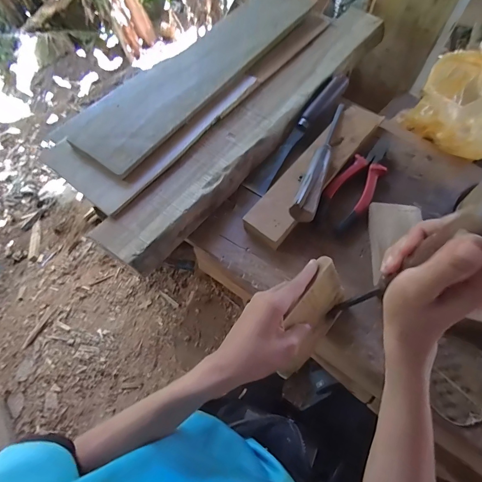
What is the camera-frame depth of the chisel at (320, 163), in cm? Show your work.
Opposite edges: (344, 107), (297, 221)
True size across the view ≈ 17.7 cm
Size in pixels = √((344 - 297)² + (221 - 107)²) = 123 px
Focal length ≈ 310 px
Depth = focal length · true size / size in pixels = 310 · 17.7 / 123 = 44.6 cm
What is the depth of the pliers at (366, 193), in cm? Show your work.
Opposite edges: (388, 142), (315, 221)
True size across the view ≈ 15.9 cm
Size in pixels = √((388 - 315)² + (221 - 142)²) = 108 px
Depth = focal length · true size / size in pixels = 310 · 15.9 / 108 = 45.6 cm
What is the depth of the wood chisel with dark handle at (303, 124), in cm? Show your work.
Opposite edges: (347, 76), (251, 191)
True size across the view ≈ 24.1 cm
Size in pixels = √((347 - 251)² + (191 - 76)²) = 150 px
Depth = focal length · true size / size in pixels = 310 · 24.1 / 150 = 49.8 cm
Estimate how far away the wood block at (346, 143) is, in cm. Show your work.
Opposite edges: (363, 108), (256, 237)
True size across the view ≈ 24.6 cm
Size in pixels = √((363 - 256)² + (237 - 108)²) = 168 px
Depth = focal length · true size / size in pixels = 310 · 24.6 / 168 = 45.4 cm
